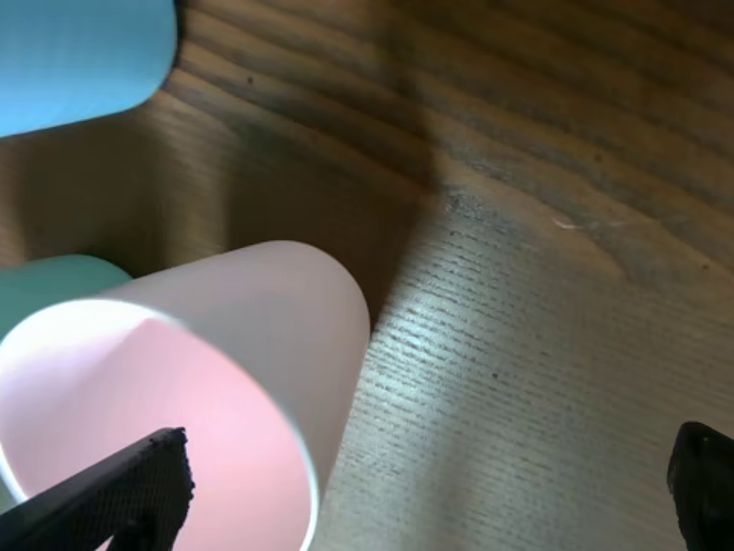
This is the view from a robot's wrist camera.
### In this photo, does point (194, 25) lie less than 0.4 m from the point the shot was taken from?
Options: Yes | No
Yes

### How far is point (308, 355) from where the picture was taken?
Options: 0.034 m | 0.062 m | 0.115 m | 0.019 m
0.115 m

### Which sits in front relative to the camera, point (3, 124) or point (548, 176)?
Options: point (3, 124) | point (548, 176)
point (3, 124)

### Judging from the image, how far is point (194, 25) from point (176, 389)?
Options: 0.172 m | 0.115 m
0.115 m

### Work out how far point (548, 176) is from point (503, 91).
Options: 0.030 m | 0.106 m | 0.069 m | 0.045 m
0.030 m

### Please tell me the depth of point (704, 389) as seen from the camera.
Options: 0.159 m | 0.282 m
0.159 m

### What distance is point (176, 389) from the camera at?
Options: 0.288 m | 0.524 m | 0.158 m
0.158 m

